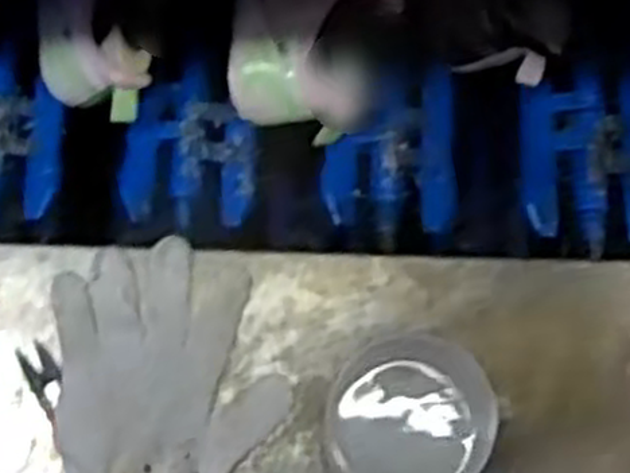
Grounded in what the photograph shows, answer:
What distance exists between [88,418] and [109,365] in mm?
36

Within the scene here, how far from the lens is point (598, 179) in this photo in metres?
0.734

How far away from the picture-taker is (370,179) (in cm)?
74.1

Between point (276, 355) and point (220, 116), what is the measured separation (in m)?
0.189

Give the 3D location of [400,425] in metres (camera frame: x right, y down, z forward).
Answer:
(0.051, 0.112, 0.620)

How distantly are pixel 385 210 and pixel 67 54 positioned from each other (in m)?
0.250

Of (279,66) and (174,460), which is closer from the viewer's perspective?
(174,460)

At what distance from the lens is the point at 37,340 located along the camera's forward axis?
0.669 m

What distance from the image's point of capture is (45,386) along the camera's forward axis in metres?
0.663

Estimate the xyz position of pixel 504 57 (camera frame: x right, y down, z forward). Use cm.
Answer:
(13.3, -12.6, 74.8)

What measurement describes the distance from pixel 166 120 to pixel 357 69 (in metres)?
0.143

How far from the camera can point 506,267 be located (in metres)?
0.689

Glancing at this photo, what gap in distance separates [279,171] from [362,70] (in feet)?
0.757

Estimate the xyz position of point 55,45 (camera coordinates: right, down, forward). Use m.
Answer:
(-0.186, -0.137, 0.744)

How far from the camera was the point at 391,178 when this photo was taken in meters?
0.735

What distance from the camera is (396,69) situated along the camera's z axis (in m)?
0.743

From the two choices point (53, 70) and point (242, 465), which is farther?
point (53, 70)

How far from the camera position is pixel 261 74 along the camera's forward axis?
2.352ft

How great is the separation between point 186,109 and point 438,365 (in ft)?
0.904

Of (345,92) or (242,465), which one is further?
(345,92)

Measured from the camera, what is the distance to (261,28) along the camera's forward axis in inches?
28.41
